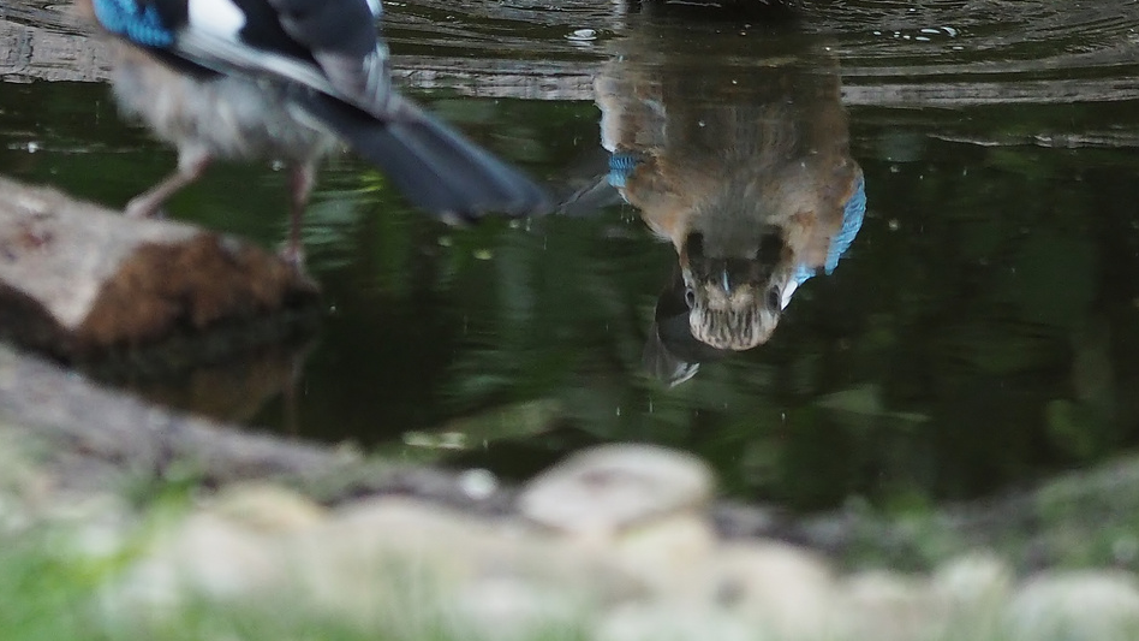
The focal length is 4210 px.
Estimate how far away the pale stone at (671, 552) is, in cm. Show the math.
Edge pixels: (610, 546), (717, 546)
True size ≈ 13.0 cm
Size in the image = 717 - 610 = 107 px
Distance = focal length · true size / size in the image = 4210 · 13.0 / 107 = 511.5 cm
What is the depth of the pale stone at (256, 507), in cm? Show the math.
Edge pixels: (212, 497), (322, 521)
True size ≈ 13.9 cm
Size in the image = √((322 - 212)² + (521 - 497)²) = 113 px
Distance = focal length · true size / size in the image = 4210 · 13.9 / 113 = 517.9 cm
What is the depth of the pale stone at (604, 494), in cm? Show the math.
Edge pixels: (523, 515), (701, 460)
True size ≈ 24.5 cm
Size in the image = √((701 - 523)² + (515 - 460)²) = 186 px
Distance = focal length · true size / size in the image = 4210 · 24.5 / 186 = 554.5 cm
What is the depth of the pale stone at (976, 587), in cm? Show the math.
Edge pixels: (930, 587), (1011, 587)
True size ≈ 9.3 cm
Size in the image = 1011 - 930 = 81 px
Distance = focal length · true size / size in the image = 4210 · 9.3 / 81 = 483.4 cm
